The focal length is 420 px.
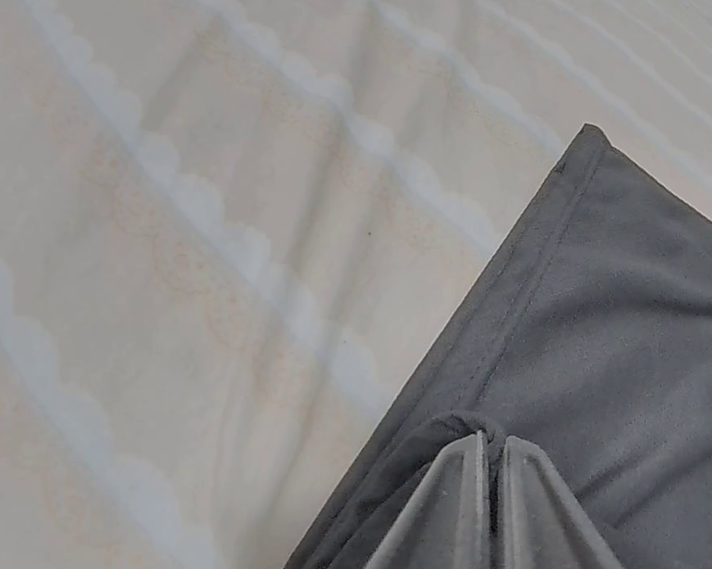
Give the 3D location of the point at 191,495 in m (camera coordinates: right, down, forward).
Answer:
(-0.051, 0.061, 0.122)

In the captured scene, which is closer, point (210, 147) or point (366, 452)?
point (366, 452)

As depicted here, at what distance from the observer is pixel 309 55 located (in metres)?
0.199

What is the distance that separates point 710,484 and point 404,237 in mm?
162

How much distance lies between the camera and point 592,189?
175 mm

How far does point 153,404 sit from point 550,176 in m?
0.186

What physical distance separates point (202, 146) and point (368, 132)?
0.229 feet

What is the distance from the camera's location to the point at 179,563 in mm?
114

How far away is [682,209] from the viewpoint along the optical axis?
17.3 centimetres

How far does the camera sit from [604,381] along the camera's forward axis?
0.460ft

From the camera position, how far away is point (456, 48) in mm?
218

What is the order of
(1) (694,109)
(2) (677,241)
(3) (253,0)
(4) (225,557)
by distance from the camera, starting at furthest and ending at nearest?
(1) (694,109) > (3) (253,0) > (2) (677,241) > (4) (225,557)

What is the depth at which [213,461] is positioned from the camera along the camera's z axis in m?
0.127

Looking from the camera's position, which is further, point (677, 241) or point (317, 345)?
point (677, 241)

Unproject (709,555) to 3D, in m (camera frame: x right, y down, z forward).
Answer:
(0.119, 0.108, 0.107)

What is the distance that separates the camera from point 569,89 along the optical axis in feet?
0.719

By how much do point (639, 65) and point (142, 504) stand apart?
382mm

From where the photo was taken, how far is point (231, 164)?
0.553ft

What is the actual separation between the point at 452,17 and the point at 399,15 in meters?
0.036

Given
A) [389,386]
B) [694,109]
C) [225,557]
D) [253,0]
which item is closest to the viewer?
[225,557]

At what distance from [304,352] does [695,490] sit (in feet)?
0.514

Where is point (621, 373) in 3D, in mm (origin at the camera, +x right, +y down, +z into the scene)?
(99, 38, 142)

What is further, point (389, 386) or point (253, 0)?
point (253, 0)
